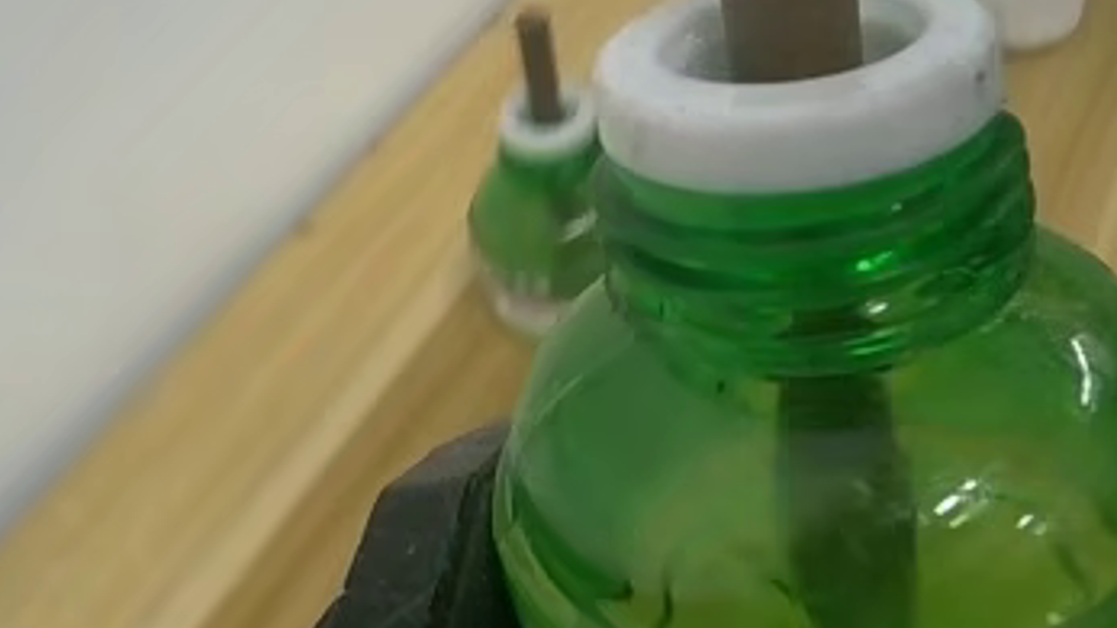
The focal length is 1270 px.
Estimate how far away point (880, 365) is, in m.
0.070
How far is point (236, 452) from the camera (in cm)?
29.0
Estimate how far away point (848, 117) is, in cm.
6.5
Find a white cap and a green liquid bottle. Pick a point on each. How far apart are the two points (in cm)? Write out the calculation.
White cap: at (684, 127), depth ≈ 6.6 cm
Green liquid bottle: at (854, 484), depth ≈ 7.0 cm
Difference across the image ≈ 2.1 cm
Depth difference = 7.0 − 6.6 = 0.4 cm
Total distance = √(difference across the image² + depth difference²) = √(2.1² + 0.4²) = 2.1 cm
